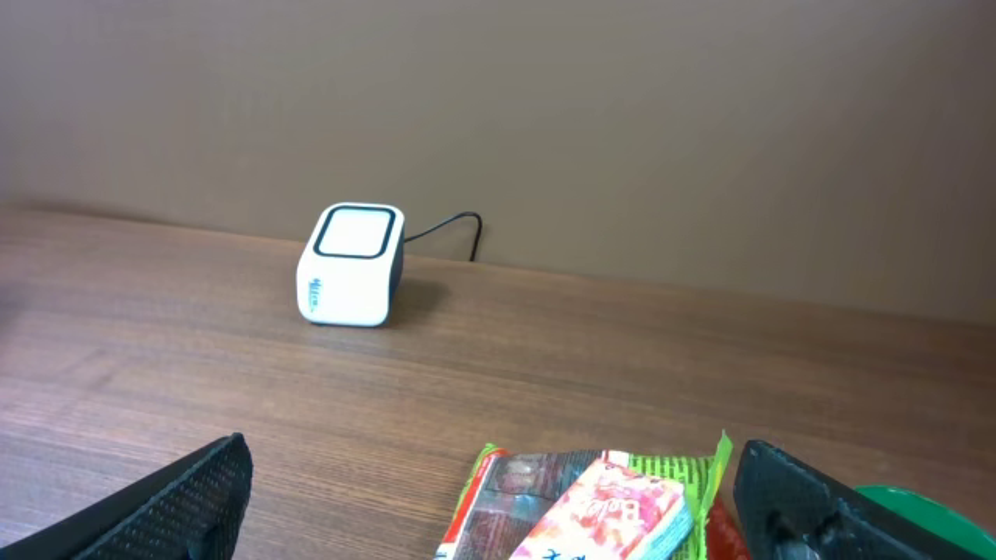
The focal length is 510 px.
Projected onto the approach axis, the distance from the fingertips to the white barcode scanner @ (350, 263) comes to 0.369 meters.
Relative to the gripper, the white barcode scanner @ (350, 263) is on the left.
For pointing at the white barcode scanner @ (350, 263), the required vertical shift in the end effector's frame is down.
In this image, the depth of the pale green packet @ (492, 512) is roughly 0.269 meters.
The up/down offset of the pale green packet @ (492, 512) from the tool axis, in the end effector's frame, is 0.155 meters down.
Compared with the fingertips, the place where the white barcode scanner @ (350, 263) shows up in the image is higher.
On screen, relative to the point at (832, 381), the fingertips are lower.
